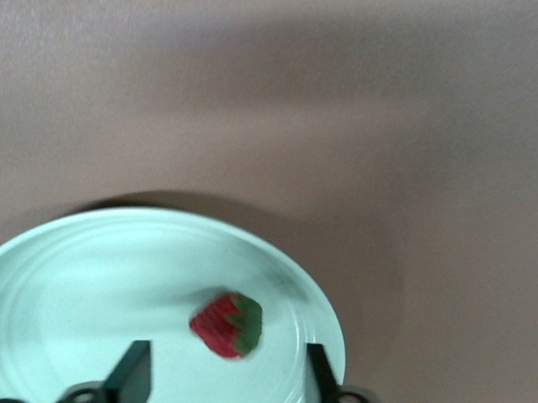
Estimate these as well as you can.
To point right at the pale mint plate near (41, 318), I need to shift 100 millimeters to the left and 9 millimeters up.
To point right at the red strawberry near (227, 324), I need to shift 2 millimeters to the left and 12 millimeters up.
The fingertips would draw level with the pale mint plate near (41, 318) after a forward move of 43 millimeters.
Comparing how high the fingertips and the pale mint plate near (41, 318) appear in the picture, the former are lower.
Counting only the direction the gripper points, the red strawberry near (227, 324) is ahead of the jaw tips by 28 millimeters.
